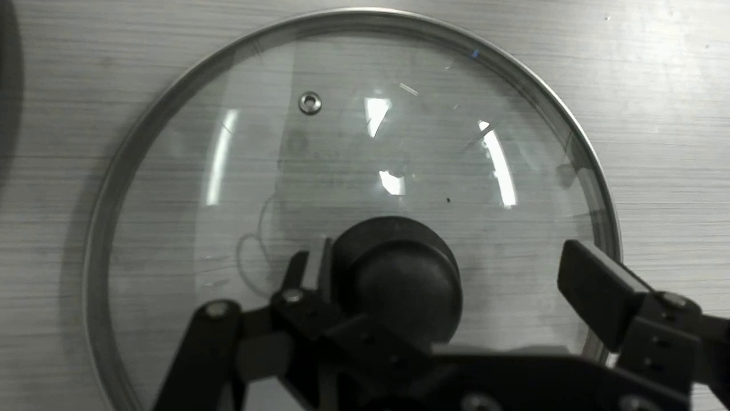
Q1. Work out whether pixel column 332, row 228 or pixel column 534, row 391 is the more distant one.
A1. pixel column 332, row 228

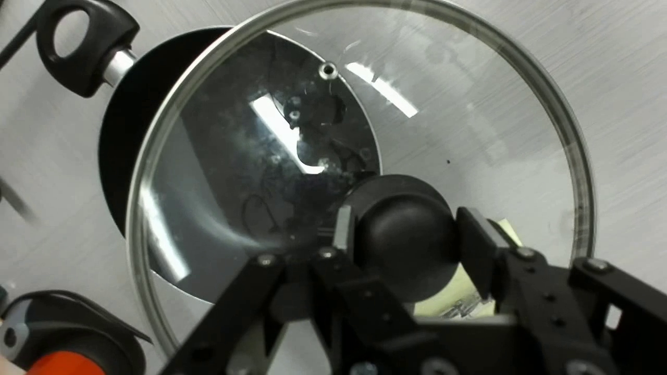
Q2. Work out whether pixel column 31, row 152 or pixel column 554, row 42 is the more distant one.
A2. pixel column 31, row 152

